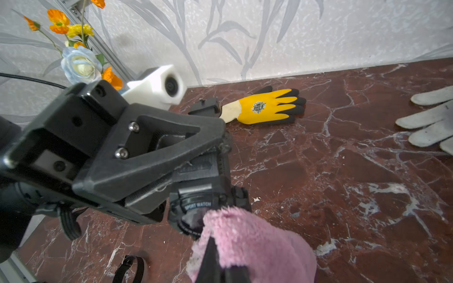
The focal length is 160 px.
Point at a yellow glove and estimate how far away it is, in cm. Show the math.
Location: (268, 107)
Edges: (224, 105), (304, 104)
Apparent size = √((304 - 224)² + (105 - 104)²) = 80 px
True size ≈ 22.9 cm
Distance = focal length · true size / apparent size = 160 · 22.9 / 80 = 45.8 cm
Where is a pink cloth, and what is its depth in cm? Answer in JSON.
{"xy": [277, 255], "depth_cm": 7.9}
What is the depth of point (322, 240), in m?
0.266
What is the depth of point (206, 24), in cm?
52.1
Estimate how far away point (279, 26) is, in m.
0.464
